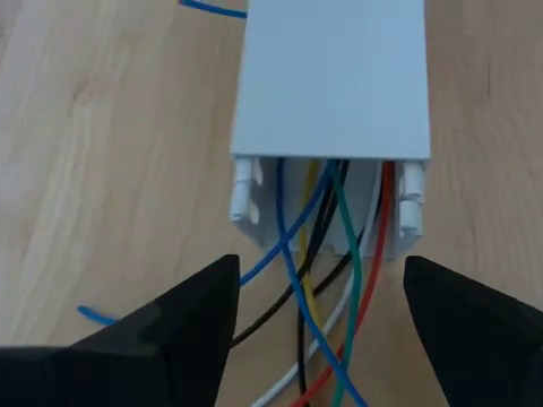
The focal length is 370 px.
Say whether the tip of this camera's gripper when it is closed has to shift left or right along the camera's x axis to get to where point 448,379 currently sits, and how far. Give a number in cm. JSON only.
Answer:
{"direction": "right", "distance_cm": 2.4}

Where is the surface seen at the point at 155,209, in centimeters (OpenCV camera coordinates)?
(-4.6, 0.3, 14.9)

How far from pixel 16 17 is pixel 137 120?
0.098m

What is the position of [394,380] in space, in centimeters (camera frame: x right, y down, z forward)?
(4.0, 5.8, 11.6)

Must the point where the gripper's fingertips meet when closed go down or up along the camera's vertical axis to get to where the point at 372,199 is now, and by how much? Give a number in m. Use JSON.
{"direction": "up", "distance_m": 0.022}

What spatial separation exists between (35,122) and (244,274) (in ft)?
0.400

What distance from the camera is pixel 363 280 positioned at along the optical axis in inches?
4.99

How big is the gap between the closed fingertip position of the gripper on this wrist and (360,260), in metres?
0.024

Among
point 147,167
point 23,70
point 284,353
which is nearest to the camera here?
point 284,353

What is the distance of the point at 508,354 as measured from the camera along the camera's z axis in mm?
61

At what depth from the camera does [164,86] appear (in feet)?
0.548

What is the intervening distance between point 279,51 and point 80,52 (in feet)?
0.425

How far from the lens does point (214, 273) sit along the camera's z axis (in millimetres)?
92

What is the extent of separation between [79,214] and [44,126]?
49mm

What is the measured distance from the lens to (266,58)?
0.098 meters

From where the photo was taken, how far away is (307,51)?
96 mm

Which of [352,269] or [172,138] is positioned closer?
[352,269]

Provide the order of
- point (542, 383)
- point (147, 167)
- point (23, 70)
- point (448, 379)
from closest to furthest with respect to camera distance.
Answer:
point (542, 383) < point (448, 379) < point (147, 167) < point (23, 70)

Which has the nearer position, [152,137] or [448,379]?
[448,379]

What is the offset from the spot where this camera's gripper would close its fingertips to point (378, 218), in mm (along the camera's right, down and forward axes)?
(22, -15, 24)

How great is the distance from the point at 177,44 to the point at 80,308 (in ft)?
0.397

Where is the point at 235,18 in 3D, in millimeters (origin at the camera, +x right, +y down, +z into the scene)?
(-16, -86, 173)

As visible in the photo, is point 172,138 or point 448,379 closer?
point 448,379

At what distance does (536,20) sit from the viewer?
0.146m

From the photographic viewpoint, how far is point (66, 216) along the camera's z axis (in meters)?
0.155

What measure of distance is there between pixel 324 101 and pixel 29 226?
0.135 meters

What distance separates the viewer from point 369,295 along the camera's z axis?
12.4cm
